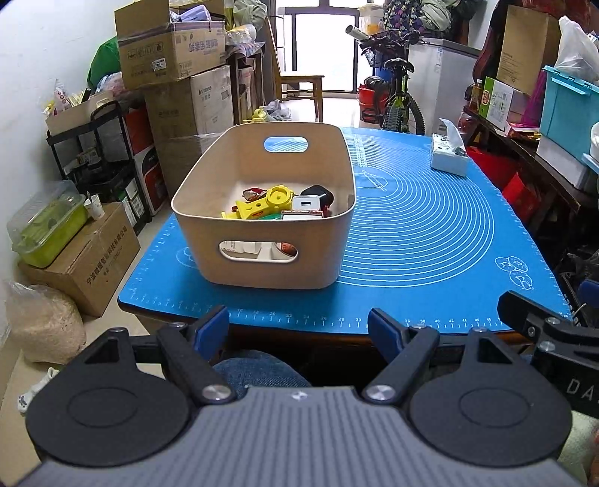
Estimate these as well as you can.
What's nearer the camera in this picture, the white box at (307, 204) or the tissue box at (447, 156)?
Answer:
white box
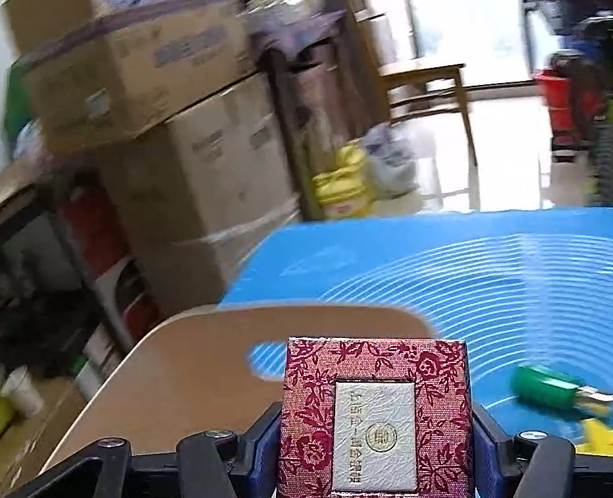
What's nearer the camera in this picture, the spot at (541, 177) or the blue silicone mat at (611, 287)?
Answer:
blue silicone mat at (611, 287)
